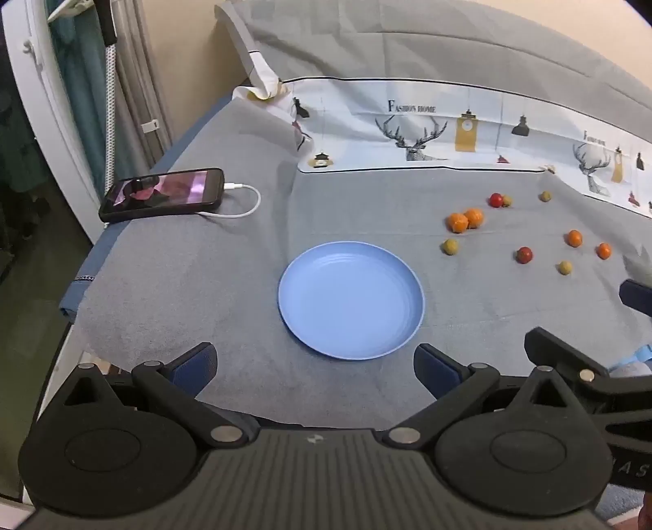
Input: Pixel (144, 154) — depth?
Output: 785 millimetres
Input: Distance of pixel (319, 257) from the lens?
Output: 471 millimetres
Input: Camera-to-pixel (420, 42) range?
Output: 549 millimetres
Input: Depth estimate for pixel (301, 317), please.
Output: 408 millimetres
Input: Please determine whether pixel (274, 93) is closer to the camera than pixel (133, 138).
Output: Yes
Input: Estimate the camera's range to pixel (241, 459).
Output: 51 millimetres
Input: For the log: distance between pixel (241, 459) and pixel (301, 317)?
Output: 357 millimetres
